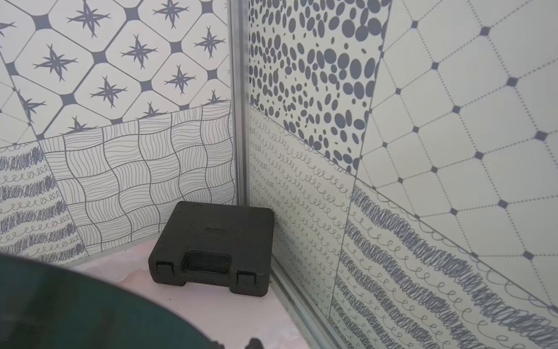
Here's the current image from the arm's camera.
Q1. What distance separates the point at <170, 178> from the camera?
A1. It's 62.9cm away.

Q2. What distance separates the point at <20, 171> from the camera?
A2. It's 44.7cm away.

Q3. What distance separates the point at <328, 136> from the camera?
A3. It's 42.8cm away.

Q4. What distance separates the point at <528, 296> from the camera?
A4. It's 26.6cm away.

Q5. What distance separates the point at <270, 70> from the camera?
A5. It's 52.7cm away.

